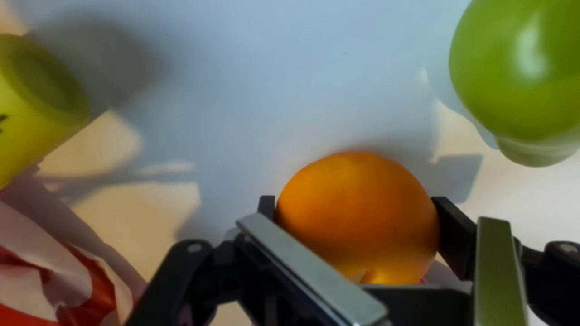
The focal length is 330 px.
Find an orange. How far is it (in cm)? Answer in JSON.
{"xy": [355, 209], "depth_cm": 12.9}
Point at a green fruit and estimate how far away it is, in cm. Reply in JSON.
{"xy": [514, 53], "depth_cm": 10.5}
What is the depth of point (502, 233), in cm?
11.5
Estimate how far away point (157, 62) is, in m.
0.139
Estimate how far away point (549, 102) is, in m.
0.105
